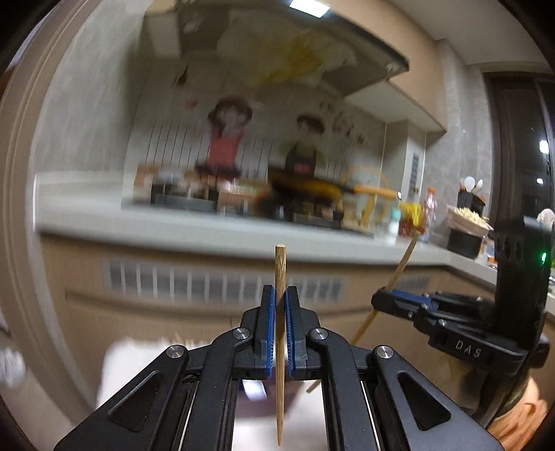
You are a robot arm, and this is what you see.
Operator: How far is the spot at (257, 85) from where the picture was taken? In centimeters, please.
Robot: 82.6
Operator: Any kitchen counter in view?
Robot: yes
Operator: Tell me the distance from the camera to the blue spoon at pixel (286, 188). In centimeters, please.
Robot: not in frame
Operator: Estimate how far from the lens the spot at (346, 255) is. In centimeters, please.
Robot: 49.1
